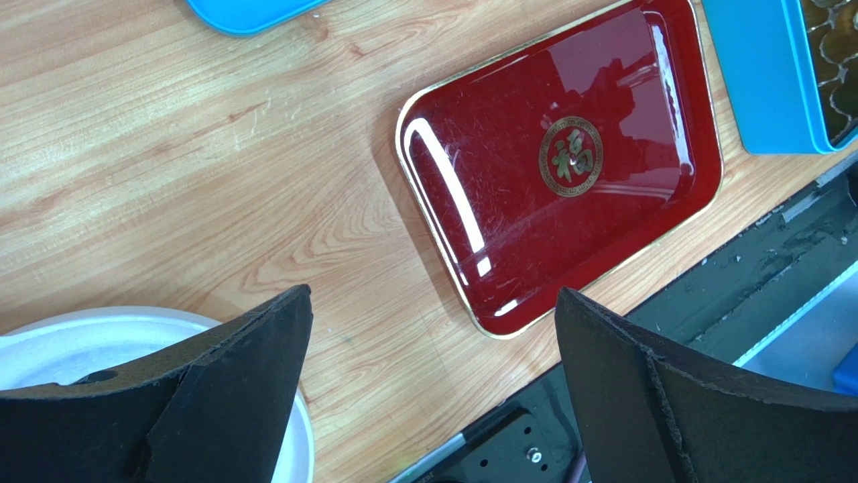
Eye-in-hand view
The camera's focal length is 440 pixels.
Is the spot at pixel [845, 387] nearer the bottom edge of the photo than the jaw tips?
Yes.
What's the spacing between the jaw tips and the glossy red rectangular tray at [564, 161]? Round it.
The gap is 19 cm.
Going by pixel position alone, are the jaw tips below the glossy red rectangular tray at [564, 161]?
Yes.
